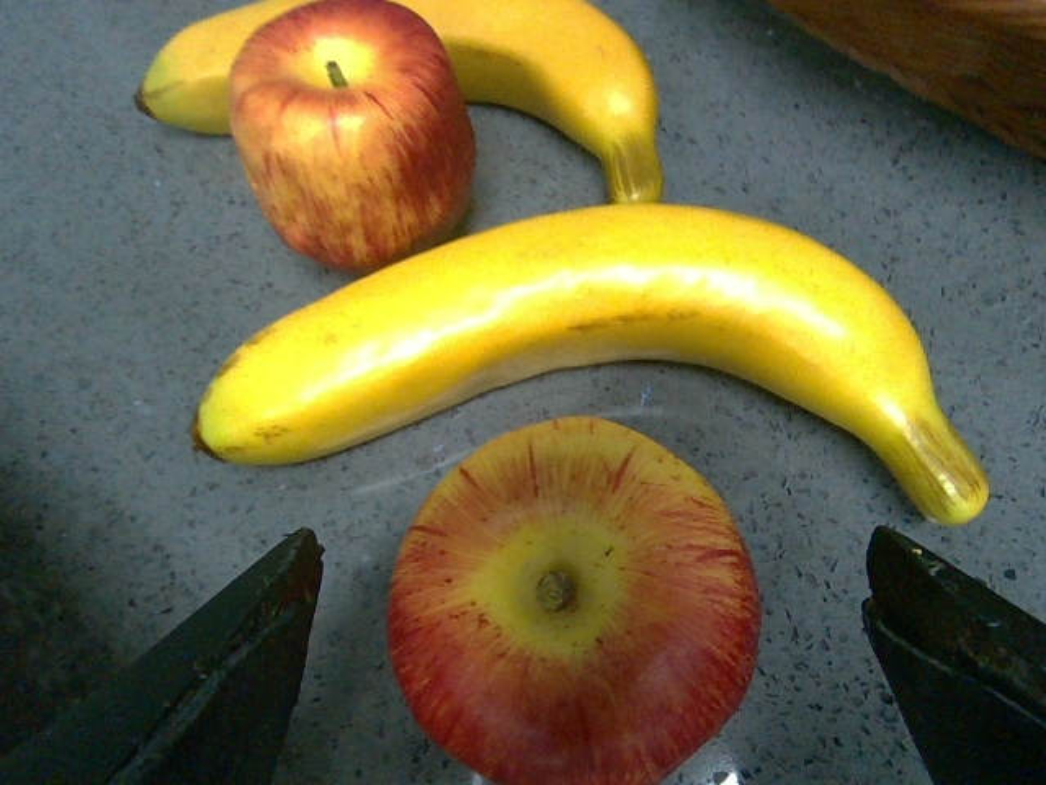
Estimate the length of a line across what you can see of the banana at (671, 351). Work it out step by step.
True size ≈ 15.8 cm
Edges: (279, 318), (929, 373)
Apparent size = √((929 − 279)² + (373 − 318)²) = 652 px
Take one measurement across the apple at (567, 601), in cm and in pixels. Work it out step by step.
True size ≈ 6.1 cm
Edges: (389, 601), (759, 601)
Apparent size = 759 − 389 = 370 px
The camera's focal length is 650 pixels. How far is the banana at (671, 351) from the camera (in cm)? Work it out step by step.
Distance from the camera = focal length × true size ÷ apparent size = 650 × 15.8 ÷ 652 = 15.8 cm
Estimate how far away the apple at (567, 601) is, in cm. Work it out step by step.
Distance from the camera = focal length × true size ÷ apparent size = 650 × 6.1 ÷ 370 = 10.7 cm
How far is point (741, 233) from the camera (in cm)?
16.1
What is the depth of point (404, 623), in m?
0.107
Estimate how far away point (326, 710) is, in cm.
15.5
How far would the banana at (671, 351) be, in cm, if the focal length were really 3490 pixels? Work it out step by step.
Distance from the camera = focal length × true size ÷ apparent size = 3490 × 15.8 ÷ 652 = 84.6 cm
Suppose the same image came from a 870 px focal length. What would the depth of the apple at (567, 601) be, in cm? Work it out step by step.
Distance from the camera = focal length × true size ÷ apparent size = 870 × 6.1 ÷ 370 = 14.3 cm
